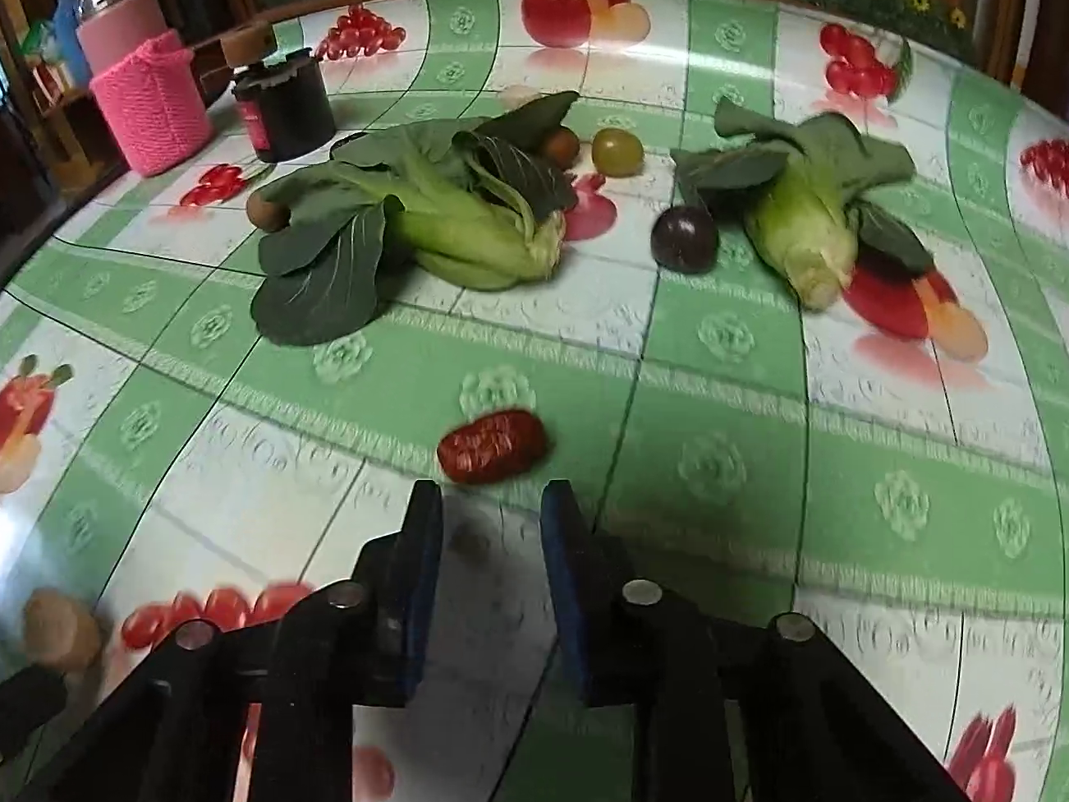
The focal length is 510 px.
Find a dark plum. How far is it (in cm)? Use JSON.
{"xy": [685, 237], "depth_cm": 17.2}
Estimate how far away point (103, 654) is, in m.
0.109
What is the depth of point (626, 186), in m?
0.222
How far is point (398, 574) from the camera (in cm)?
8.5
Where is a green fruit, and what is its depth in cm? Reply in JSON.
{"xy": [618, 151], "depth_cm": 21.7}
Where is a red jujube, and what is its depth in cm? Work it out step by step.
Position in the image: (493, 447)
Edges: (440, 466), (547, 430)
Span in pixels = sqrt((547 - 440)^2 + (466 - 430)^2) = 113 px
Actual span: about 3.0 cm
Distance = focal length * actual span / span in pixels = 510 * 3.0 / 113 = 13.5 cm
